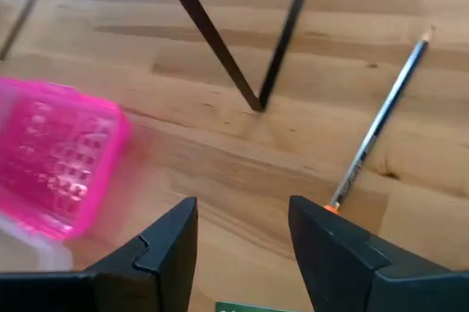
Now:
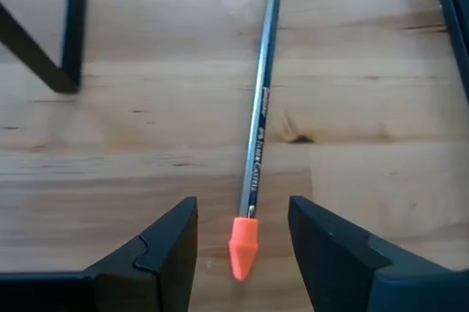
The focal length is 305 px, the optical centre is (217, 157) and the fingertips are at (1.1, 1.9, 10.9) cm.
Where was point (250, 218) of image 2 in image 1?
[334, 209]
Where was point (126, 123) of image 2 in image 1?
[284, 136]
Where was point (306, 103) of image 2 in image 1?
[403, 152]
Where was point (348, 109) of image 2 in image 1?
[437, 165]
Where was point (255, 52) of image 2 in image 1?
[379, 109]
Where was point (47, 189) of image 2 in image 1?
[234, 158]
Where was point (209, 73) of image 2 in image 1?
[342, 117]
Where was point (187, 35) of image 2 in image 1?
[337, 90]
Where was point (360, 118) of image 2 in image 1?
[445, 173]
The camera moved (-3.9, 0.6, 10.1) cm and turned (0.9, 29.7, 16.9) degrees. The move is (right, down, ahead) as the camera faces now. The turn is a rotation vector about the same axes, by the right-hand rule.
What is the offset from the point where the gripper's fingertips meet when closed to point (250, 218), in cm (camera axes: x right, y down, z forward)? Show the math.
Same point in image 1: (334, 209)
Lens distortion: small
Without the rotation = (334, 209) rotated by (-0.9, -29.7, -16.9) degrees = (183, 199)
Shift in x = 183 - 250 = -67 px
Pixels from centre = 183 - 217 = -34 px
Depth = (focal length × move right - pixels from centre × move ahead) / shift = (305 × (-3.9) - (-34) × 10.1) / (-67) = (-1189.5 - (-343.4)) / (-67) = -846.1 / (-67) = 12.6 cm
Right of the camera = (x - centre x) × depth / focal length = (250 - 217) × 12.6 / 305 = 1.4 cm
Down from the camera = (y - centre y) × depth / focal length = (218 - 157) × 12.6 / 305 = 2.5 cm
Offset = (right, down, depth) - fingertips = (1.4, 2.5, 12.6) - (1.1, 1.9, 10.9) = (0.3, 0.6, 1.7) cm
Between the fingers? maybe
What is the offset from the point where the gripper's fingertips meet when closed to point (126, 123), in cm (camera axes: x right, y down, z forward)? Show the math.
Same point in image 1: (284, 136)
Lens distortion: small
Without the rotation = (284, 136) rotated by (-0.9, -29.7, -16.9) degrees = (116, 145)
Shift in y = 145 - 123 = 22 px
Pixels from centre = 145 - 157 = -12 px
Depth = (focal length × move down - pixels from centre × move ahead) / shift = (305 × 0.6 - (-12) × 10.1) / 22 = (183 - (-121.2)) / 22 = 304.2 / 22 = 13.8 cm
Right of the camera = (x - centre x) × depth / focal length = (126 - 217) × 13.8 / 305 = -4.1 cm
Down from the camera = (y - centre y) × depth / focal length = (123 - 157) × 13.8 / 305 = -1.5 cm
Offset = (right, down, depth) - fingertips = (-4.1, -1.5, 13.8) - (1.1, 1.9, 10.9) = (-5.2, -3.4, 2.9) cm
Between the fingers? no
